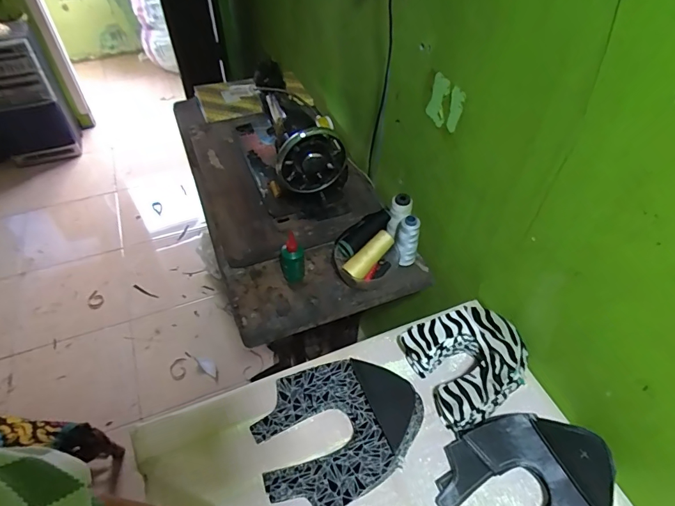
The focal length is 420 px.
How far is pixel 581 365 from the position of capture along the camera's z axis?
1.961 feet

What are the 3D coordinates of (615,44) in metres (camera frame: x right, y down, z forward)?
(0.275, -0.206, 0.419)

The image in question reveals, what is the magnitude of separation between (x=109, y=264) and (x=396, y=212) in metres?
1.435

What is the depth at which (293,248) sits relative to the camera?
2.512 ft

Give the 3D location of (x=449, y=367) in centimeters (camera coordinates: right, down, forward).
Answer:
(18.4, 18.8, 69.8)

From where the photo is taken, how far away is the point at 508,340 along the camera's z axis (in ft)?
2.161

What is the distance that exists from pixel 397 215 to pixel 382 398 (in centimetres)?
35.9

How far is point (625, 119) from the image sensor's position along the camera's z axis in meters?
0.432

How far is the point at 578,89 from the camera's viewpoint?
477 millimetres

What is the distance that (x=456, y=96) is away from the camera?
68.5 centimetres

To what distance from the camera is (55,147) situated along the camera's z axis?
208.0 centimetres

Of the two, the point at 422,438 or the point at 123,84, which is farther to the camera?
the point at 123,84

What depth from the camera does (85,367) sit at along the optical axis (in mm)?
1471

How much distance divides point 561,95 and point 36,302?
1825 mm

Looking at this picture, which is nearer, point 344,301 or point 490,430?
point 490,430

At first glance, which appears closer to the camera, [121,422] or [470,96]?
[470,96]

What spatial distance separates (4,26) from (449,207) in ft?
6.513

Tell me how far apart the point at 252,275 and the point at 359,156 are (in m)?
0.500

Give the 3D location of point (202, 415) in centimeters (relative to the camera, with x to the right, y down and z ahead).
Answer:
(-20.3, 24.5, 63.9)

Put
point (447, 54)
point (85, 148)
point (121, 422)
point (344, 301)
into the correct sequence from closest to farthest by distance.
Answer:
point (447, 54) → point (344, 301) → point (121, 422) → point (85, 148)

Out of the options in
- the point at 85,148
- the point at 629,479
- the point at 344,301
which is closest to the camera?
the point at 629,479

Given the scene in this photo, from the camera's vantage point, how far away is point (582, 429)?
597 millimetres

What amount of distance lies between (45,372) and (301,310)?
1181mm
